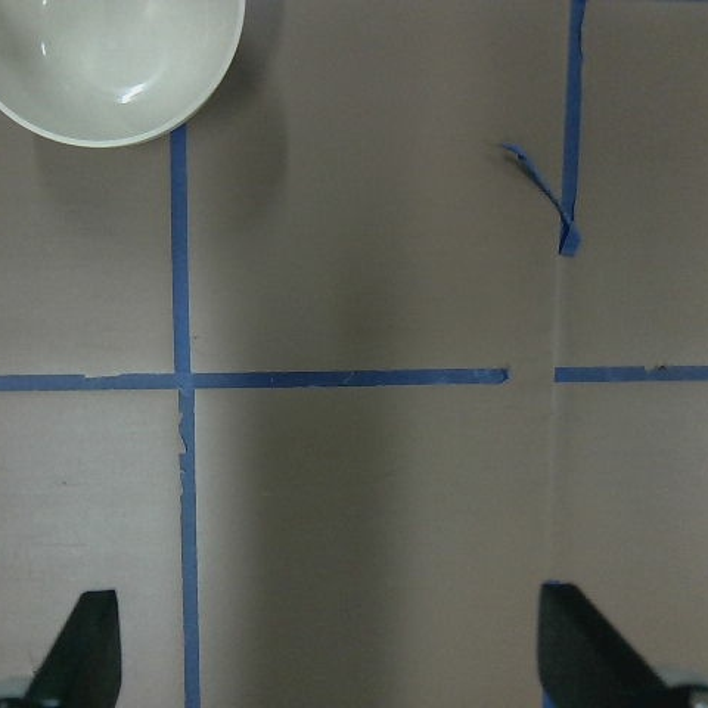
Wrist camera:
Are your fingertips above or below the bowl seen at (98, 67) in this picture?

The fingertips appear below the bowl seen at (98, 67) in the picture.

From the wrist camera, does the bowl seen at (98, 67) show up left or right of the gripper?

Pretty sure it's left.

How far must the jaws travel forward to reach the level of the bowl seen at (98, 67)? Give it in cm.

Approx. 28.1 cm.

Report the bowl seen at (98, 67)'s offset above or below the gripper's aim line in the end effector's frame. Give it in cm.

Go 20.4 cm up.

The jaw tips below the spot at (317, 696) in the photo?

No.

